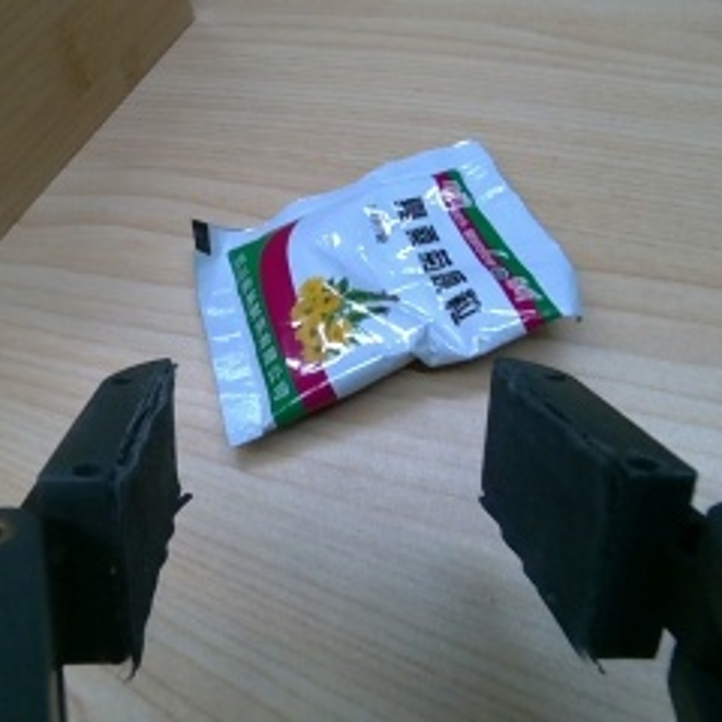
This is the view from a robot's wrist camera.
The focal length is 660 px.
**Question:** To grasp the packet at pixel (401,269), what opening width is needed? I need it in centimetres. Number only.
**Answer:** 8

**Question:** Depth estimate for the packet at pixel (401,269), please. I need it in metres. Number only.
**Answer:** 0.15

